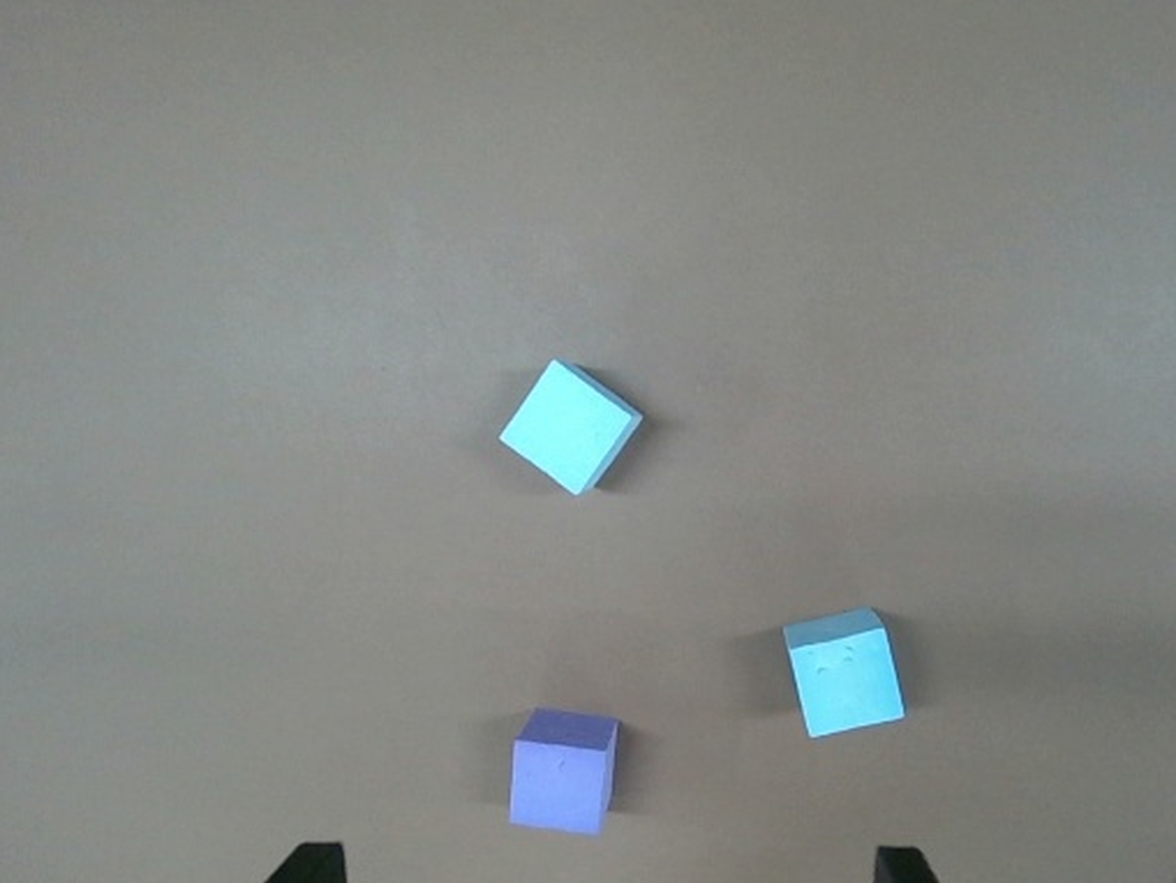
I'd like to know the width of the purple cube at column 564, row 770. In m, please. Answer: 0.07m.
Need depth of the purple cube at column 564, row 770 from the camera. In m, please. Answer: 0.58m.
